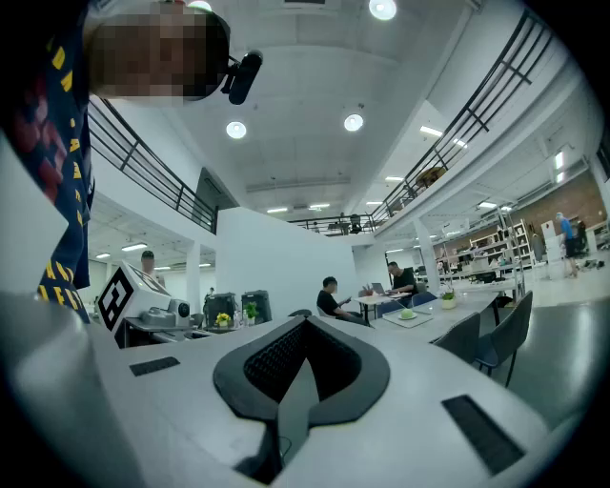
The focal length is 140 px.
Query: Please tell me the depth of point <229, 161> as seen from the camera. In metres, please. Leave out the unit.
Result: 4.66
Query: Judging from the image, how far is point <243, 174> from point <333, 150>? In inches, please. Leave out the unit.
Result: 159
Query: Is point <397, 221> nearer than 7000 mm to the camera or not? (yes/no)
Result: Yes.
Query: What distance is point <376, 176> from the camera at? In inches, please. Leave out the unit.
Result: 198
